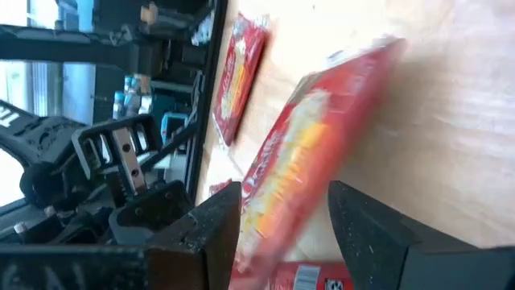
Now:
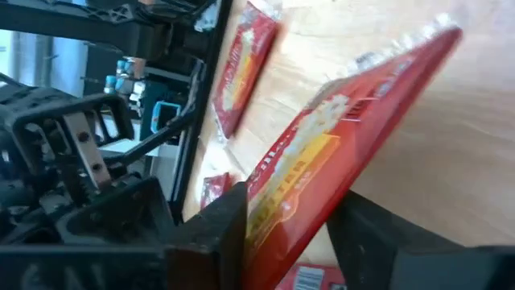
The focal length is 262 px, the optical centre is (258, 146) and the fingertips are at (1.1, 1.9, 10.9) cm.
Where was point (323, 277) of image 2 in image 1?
[319, 273]
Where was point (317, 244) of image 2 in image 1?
[312, 240]
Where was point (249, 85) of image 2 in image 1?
[244, 93]
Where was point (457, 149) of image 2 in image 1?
[428, 141]
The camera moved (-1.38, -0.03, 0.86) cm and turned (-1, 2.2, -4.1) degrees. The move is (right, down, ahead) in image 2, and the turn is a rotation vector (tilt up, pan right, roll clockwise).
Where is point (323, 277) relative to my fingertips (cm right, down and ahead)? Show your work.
In image 1: (319, 273)
Lens distortion: small
Without the rotation = (319, 273) rotated by (1, -2.2, 4.1) degrees = (299, 270)
Parallax in x = 299 − 323 = -24 px
Pixels from centre = 299 − 258 = 41 px
Depth = (focal length × move right − pixels from centre × move ahead) ÷ parallax = (262 × (-1.38) − 41 × 0.86) ÷ (-24) = (-361.56 − 35.26) ÷ (-24) = -396.82 ÷ (-24) = 16.5 cm
Right of the camera = (x − centre x) × depth ÷ focal length = (323 − 258) × 16.5 ÷ 262 = 4.1 cm
Down from the camera = (y − centre y) × depth ÷ focal length = (277 − 146) × 16.5 ÷ 262 = 8.2 cm
From the fingertips = (right, down, depth) − fingertips = (4.1, 8.2, 16.5) − (1.1, 1.9, 10.9) = (3.0, 6.3, 5.6) cm
Would closing now pinch that exact spot? no
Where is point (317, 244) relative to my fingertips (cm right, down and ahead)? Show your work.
In image 1: (312, 240)
Lens distortion: small
Without the rotation = (312, 240) rotated by (1, -2.2, 4.1) degrees = (295, 237)
Parallax in x = 295 − 317 = -22 px
Pixels from centre = 295 − 258 = 37 px
Depth = (focal length × move right − pixels from centre × move ahead) ÷ parallax = (262 × (-1.38) − 37 × 0.86) ÷ (-22) = (-361.56 − 31.82) ÷ (-22) = -393.38 ÷ (-22) = 17.9 cm
Right of the camera = (x − centre x) × depth ÷ focal length = (317 − 258) × 17.9 ÷ 262 = 4.0 cm
Down from the camera = (y − centre y) × depth ÷ focal length = (244 − 146) × 17.9 ÷ 262 = 6.7 cm
From the fingertips = (right, down, depth) − fingertips = (4.0, 6.7, 17.9) − (1.1, 1.9, 10.9) = (2.9, 4.8, 7.0) cm
Would closing now pinch that exact spot? no
